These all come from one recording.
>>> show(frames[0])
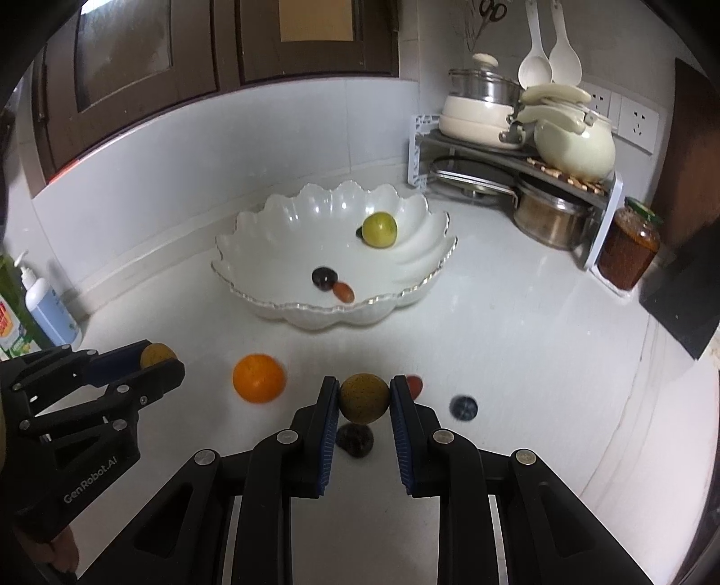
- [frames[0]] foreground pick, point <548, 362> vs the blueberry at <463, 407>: the blueberry at <463, 407>
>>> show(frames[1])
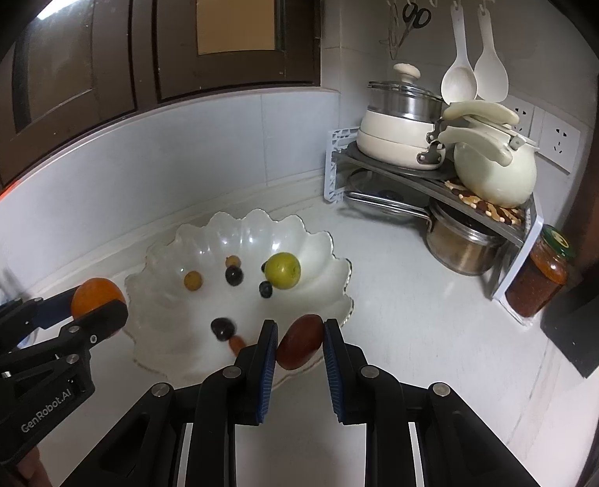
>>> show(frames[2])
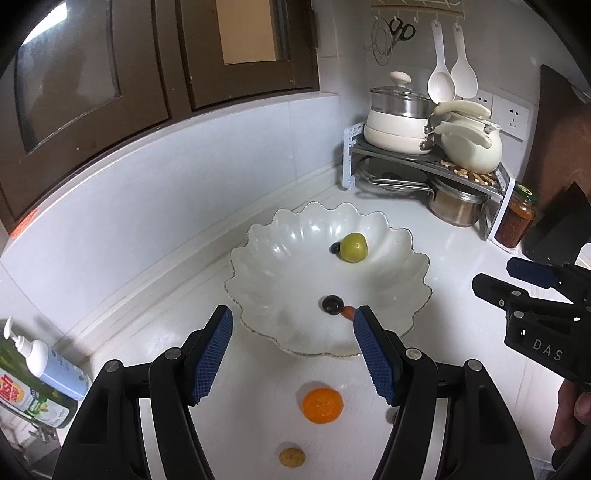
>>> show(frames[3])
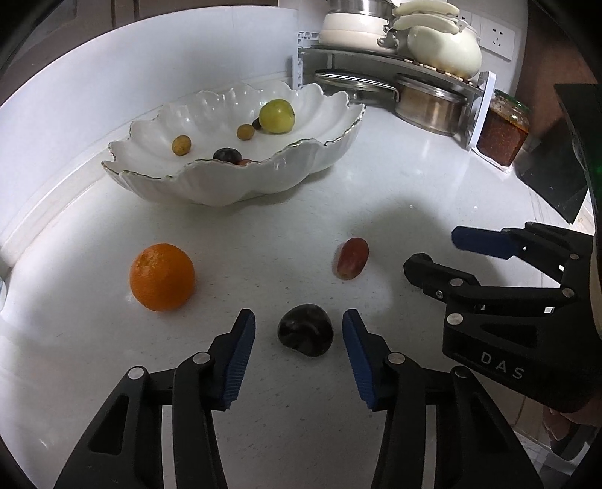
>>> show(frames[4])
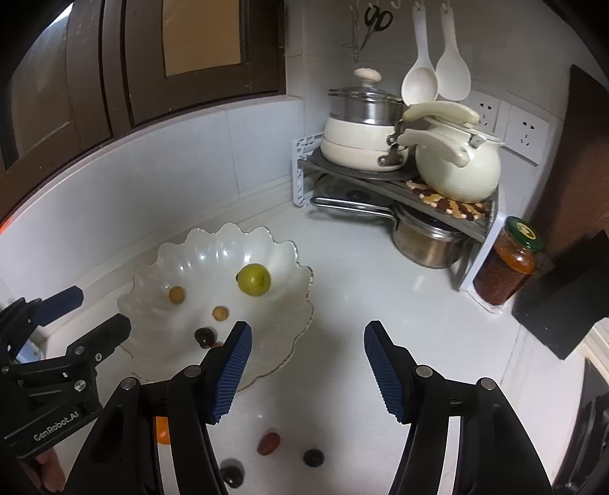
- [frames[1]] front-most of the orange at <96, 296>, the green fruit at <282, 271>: the orange
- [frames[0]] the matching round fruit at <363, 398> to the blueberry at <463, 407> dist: 135 mm
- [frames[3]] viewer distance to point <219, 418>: 97 mm
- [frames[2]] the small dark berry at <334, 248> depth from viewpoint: 389 mm
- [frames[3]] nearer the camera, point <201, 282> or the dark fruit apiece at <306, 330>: the dark fruit apiece at <306, 330>
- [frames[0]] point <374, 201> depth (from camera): 400 mm
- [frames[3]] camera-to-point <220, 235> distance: 178 mm
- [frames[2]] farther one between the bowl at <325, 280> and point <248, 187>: point <248, 187>
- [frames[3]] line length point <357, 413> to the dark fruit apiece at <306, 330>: 56 mm
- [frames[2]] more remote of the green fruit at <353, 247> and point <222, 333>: the green fruit at <353, 247>
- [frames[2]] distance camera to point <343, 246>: 357 mm
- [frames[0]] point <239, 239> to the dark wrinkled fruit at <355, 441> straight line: 282 mm
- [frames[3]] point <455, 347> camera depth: 71 mm
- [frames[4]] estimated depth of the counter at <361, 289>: 365 mm
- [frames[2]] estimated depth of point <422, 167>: 395 mm
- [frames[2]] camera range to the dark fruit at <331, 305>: 294 mm
